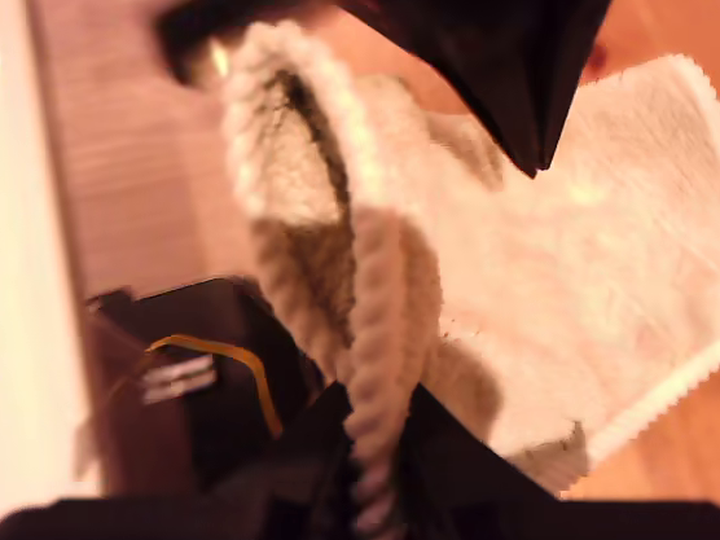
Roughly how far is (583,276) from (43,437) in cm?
24.2

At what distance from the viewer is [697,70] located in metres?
0.290

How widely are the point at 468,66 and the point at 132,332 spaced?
2.903 feet

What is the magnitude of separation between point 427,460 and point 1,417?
0.766ft

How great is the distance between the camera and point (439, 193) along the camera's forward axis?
10.06 inches

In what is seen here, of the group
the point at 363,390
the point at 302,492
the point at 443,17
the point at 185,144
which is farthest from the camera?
the point at 185,144

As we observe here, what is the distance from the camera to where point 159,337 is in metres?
0.926

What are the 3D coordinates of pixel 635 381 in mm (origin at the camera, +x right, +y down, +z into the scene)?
(117, 48, 253)

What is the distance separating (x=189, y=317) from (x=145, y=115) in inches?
19.35

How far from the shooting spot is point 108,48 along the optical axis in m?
1.238

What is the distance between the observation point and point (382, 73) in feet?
0.988

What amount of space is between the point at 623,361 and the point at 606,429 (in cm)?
3.1

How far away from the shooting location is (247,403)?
900 mm

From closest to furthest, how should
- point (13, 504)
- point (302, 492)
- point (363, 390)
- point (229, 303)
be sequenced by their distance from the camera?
point (302, 492) < point (363, 390) < point (13, 504) < point (229, 303)

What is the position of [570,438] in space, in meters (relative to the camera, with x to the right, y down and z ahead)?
(0.085, 0.068, 0.241)

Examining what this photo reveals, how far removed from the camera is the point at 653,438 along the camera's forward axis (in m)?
0.251

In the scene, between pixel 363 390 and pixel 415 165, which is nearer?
pixel 363 390

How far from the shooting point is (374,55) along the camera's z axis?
12.02 inches

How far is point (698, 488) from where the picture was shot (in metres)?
0.245

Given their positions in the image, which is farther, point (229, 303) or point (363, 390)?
point (229, 303)

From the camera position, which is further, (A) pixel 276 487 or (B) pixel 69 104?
(B) pixel 69 104

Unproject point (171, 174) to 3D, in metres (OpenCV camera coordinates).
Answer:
(-0.367, -0.187, 1.149)

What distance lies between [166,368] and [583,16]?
2.844 ft
